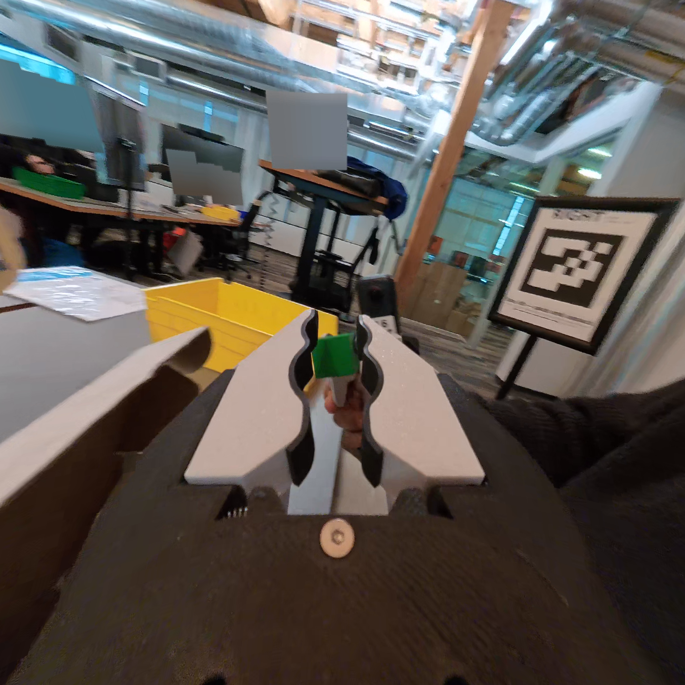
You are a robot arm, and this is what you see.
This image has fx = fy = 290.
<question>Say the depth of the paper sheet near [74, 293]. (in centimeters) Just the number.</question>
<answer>59.9</answer>
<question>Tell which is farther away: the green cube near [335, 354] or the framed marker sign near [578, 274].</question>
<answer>framed marker sign</answer>
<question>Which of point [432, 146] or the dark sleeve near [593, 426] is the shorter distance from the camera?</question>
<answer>dark sleeve near [593, 426]</answer>
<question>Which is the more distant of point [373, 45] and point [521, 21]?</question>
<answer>point [373, 45]</answer>
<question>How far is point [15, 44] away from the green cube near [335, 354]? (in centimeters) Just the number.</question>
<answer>841.7</answer>
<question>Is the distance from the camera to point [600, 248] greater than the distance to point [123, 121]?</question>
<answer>no</answer>
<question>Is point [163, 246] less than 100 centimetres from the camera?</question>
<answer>no</answer>
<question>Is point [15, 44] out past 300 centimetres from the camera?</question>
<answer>yes</answer>
